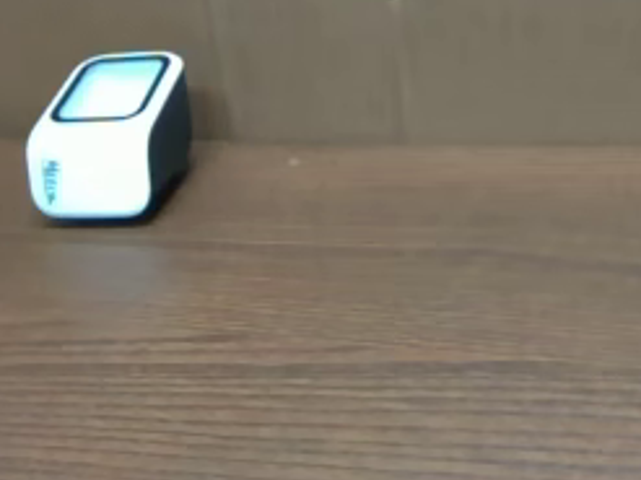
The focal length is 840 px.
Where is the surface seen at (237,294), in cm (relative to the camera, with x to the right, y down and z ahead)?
(-4.7, 3.1, 48.9)

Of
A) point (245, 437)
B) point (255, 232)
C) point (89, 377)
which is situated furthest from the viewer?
point (255, 232)

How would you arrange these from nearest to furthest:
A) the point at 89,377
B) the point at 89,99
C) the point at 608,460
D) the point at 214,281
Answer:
1. the point at 608,460
2. the point at 89,377
3. the point at 214,281
4. the point at 89,99

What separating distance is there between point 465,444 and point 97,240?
1.015 ft

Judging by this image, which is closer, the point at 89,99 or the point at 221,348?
the point at 221,348

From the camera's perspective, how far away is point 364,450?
0.368 metres

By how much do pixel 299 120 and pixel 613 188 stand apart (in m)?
0.252

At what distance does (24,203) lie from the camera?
639 millimetres

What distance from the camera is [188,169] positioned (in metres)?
0.655

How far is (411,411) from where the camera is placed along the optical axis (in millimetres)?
385

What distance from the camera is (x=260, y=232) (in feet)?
1.816

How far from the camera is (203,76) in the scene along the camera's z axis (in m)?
0.682

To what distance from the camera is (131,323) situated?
47.7 centimetres

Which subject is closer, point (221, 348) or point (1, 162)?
point (221, 348)

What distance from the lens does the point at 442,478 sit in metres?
0.349

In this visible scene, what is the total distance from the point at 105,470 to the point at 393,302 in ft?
0.560

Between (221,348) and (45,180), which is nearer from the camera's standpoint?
(221,348)

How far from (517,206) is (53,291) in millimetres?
294

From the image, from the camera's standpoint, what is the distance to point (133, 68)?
0.619m

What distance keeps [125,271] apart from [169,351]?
0.099 metres

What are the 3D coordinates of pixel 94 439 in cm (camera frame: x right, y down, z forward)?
(-10.3, 9.1, 39.6)

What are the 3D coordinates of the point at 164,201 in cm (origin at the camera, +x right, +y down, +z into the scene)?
(-11.2, -2.9, 61.2)

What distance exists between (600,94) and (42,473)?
1.410 feet
